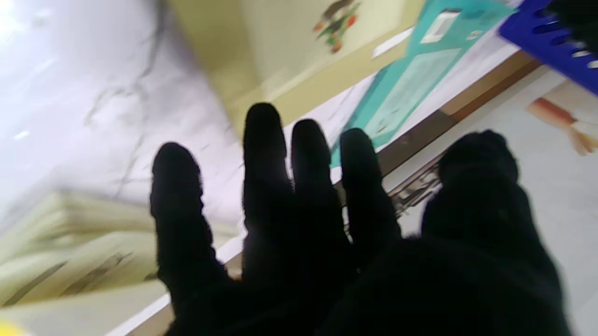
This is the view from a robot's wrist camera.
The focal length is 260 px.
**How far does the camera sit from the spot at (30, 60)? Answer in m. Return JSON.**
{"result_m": 0.071}

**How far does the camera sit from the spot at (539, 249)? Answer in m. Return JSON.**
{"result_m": 0.054}

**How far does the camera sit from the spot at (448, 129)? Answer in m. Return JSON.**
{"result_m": 0.723}

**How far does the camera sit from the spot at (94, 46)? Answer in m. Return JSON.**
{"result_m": 0.078}

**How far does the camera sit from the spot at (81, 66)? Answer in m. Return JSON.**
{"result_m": 0.080}

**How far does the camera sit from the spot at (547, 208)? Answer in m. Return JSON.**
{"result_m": 0.602}

